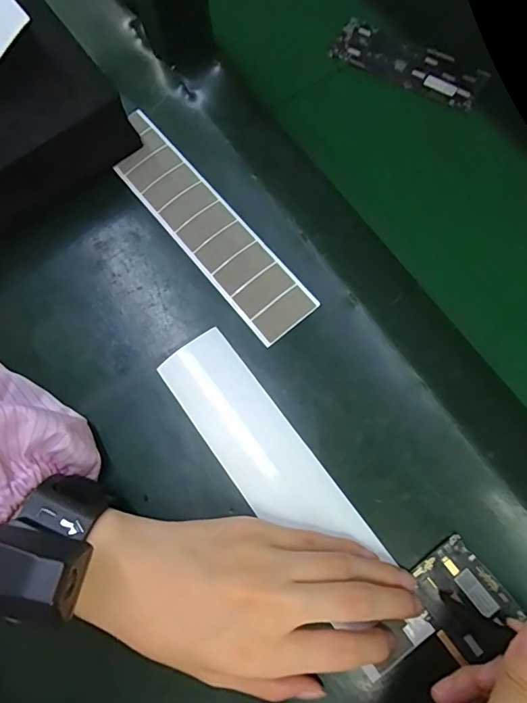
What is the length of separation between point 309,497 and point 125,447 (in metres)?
0.120

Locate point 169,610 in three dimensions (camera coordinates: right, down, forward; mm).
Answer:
(-45, 125, 222)

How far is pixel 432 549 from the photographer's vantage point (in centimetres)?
26.3

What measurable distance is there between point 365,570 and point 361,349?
13.1 cm

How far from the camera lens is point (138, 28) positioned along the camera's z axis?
0.381 meters

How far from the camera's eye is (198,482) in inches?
11.20

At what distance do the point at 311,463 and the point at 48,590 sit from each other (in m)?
0.156

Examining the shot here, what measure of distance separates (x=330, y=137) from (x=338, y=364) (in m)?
0.183

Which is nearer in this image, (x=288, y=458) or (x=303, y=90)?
(x=288, y=458)

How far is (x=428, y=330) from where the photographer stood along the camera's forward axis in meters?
0.297

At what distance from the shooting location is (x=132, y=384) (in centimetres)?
30.5

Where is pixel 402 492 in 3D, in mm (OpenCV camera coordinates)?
(83, 84, 274)

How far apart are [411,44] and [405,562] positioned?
382mm

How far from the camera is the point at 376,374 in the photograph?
0.967ft

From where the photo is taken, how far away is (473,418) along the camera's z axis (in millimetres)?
279

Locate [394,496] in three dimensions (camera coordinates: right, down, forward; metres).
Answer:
(0.078, 0.086, 0.274)

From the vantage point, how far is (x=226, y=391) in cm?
29.3

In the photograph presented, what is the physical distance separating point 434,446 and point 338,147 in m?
0.231

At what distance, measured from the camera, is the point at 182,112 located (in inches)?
14.14

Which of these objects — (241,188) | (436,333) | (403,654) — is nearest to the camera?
(403,654)

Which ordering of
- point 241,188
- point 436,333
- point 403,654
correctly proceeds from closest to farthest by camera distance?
point 403,654, point 436,333, point 241,188

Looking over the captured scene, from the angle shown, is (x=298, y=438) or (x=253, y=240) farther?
(x=253, y=240)

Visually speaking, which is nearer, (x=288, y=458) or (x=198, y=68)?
(x=288, y=458)
